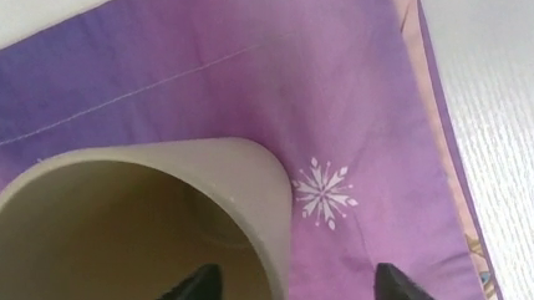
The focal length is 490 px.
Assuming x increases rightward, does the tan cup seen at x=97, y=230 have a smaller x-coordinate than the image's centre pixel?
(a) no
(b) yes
b
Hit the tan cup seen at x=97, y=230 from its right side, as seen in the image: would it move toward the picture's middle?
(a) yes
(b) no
b
